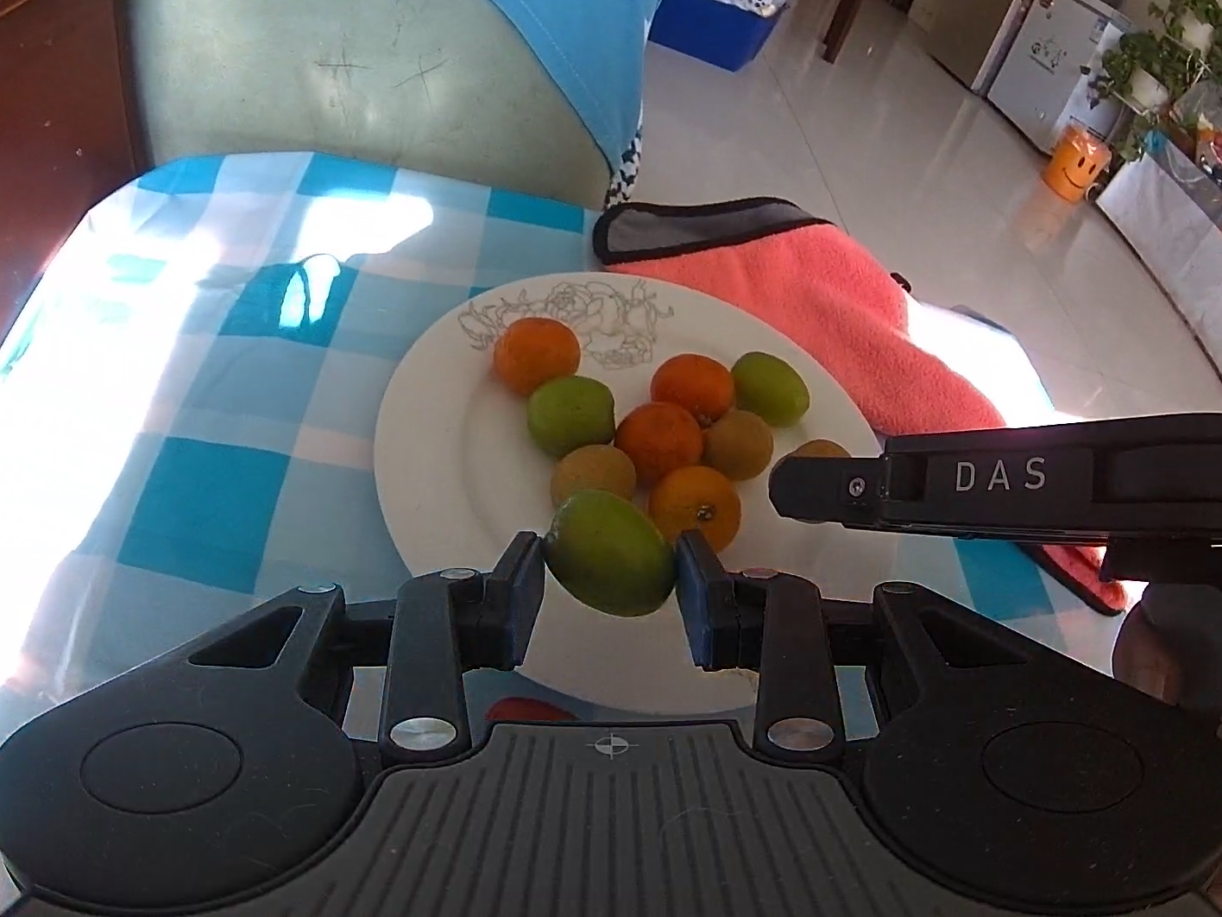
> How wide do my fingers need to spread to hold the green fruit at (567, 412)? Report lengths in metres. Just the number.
0.032
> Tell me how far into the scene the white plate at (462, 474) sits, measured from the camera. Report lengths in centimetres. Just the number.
22.2
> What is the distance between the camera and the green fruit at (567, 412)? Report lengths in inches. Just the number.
9.0
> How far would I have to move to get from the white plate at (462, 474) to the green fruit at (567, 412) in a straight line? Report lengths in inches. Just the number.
1.7
